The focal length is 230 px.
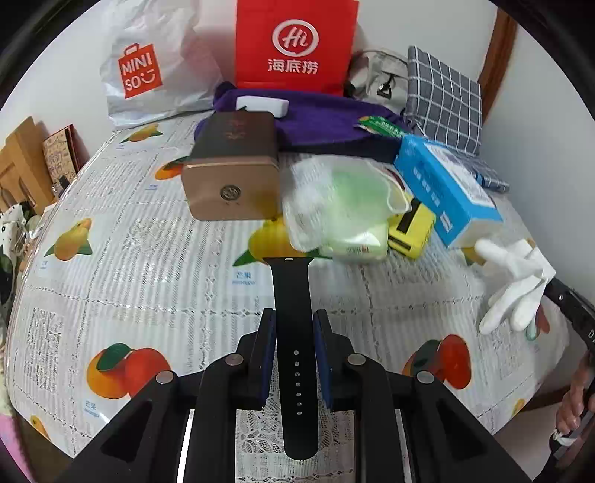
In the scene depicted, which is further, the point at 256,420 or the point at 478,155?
the point at 478,155

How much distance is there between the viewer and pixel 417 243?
19.1 centimetres

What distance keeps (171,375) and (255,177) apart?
15.0 cm

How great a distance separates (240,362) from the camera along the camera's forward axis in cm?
7.7

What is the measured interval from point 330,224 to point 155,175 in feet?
0.74

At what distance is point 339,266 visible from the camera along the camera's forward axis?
0.19 m

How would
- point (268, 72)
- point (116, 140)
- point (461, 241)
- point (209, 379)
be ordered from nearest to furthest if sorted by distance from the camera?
point (209, 379) < point (461, 241) < point (116, 140) < point (268, 72)

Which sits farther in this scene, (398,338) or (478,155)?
(478,155)

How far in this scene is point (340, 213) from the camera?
6.97 inches

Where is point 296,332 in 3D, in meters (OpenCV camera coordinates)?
(0.002, 0.040, 0.119)

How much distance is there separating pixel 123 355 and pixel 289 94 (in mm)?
477

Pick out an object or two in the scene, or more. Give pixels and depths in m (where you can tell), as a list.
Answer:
- glove (517, 282)
- purple cloth (320, 119): 0.358 m
- red paper bag (298, 45)
- black watch strap (292, 294): 0.129 m
- blue tissue box (443, 190): 0.208 m
- yellow pouch (411, 230): 0.197 m

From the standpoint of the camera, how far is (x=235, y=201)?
0.19m

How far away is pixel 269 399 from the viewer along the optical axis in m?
0.13

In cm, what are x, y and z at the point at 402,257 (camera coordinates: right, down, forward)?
(10.4, -0.1, 20.2)

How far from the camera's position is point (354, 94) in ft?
1.34

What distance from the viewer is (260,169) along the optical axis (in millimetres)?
166

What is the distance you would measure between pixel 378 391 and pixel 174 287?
0.518ft
